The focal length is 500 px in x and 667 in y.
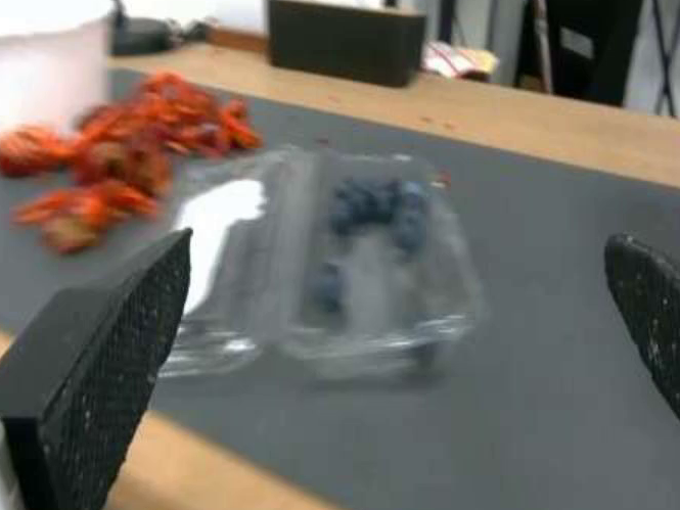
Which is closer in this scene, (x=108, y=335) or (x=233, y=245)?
(x=108, y=335)

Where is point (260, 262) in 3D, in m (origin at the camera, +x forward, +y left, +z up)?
(0.292, 0.047, -0.003)

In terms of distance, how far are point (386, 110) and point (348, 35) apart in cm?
13.9

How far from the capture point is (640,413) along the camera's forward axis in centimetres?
24.8

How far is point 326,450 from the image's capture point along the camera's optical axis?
22.8 cm

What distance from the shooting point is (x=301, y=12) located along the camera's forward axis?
0.71 metres

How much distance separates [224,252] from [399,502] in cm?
14.9

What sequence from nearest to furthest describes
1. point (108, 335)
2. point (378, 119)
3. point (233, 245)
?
point (108, 335) → point (233, 245) → point (378, 119)

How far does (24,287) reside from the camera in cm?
31.4

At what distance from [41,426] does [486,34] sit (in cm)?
180.5

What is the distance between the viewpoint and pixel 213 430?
0.771 feet

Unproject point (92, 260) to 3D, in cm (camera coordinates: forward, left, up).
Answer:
(33.7, 16.6, -0.3)

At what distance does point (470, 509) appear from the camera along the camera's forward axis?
20.8 cm

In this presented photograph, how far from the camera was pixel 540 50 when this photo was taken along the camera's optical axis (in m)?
2.32

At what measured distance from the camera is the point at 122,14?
813 mm

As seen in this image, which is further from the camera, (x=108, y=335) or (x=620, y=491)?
(x=620, y=491)

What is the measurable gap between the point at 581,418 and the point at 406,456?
9.2 centimetres
